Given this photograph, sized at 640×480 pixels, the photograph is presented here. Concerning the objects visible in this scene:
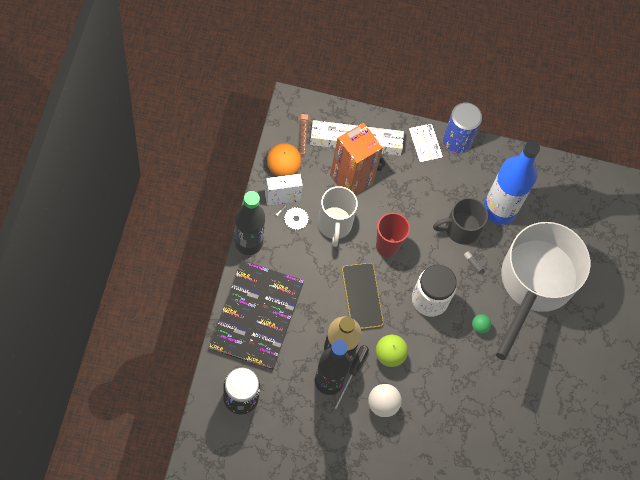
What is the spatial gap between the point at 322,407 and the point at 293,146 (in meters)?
0.567

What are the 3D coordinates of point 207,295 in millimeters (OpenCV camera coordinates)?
(-304, 150, 3375)

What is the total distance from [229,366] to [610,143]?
160.1 centimetres

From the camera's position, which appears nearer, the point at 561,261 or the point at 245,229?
the point at 245,229

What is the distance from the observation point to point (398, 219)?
2.607 meters

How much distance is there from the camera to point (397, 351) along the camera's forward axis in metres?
2.531

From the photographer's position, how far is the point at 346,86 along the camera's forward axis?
11.978 ft

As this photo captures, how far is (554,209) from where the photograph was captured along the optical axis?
2745 millimetres

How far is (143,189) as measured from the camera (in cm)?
347.7

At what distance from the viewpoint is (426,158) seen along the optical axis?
2.767 m

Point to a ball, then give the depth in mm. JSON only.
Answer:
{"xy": [384, 400], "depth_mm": 2485}

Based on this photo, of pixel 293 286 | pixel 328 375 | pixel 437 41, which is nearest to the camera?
pixel 328 375

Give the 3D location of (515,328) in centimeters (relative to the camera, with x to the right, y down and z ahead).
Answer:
(39.4, 17.8, 251.3)

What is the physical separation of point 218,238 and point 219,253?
0.044 m

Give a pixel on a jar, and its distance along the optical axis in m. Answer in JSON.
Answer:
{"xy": [241, 391], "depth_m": 2.426}

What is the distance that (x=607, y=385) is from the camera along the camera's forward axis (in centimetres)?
260.2

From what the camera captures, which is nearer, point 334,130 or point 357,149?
point 357,149

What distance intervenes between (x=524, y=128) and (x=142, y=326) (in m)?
1.248

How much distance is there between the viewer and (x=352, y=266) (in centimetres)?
264.8
